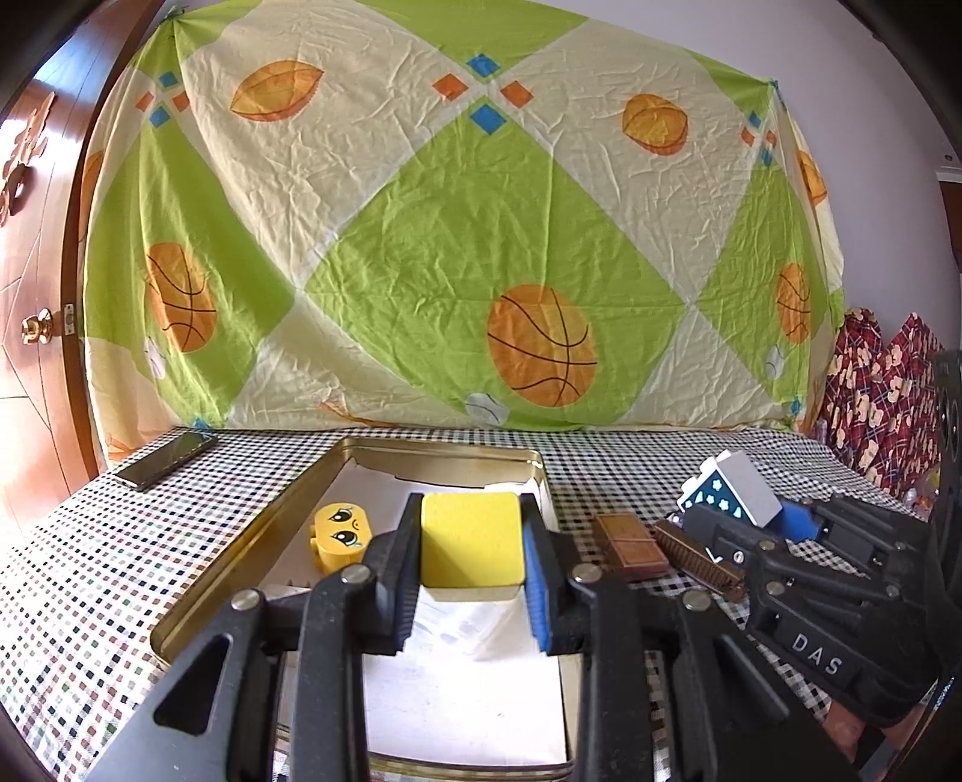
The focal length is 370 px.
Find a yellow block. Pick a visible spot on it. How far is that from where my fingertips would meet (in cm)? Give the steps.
Where the fingertips would meet: at (469, 507), depth ≈ 13.1 cm
Yellow block: at (469, 533), depth ≈ 9.9 cm
Ahead = object depth - fingertip depth = 9.9 - 13.1 = -3.2 cm
Right of the fingertips ≈ 0.0 cm
Down from the fingertips ≈ -0.1 cm
Straight-line distance = √(ahead² + right² + down²) = √((-3.2)² + 0.0² + (-0.1)²) = 3.2 cm
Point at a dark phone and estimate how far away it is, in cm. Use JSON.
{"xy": [181, 449], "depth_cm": 37.6}
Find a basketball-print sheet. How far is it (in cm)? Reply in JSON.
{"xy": [376, 213], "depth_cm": 38.9}
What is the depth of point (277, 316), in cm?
42.9
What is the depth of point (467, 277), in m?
0.427
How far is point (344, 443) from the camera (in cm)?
34.7
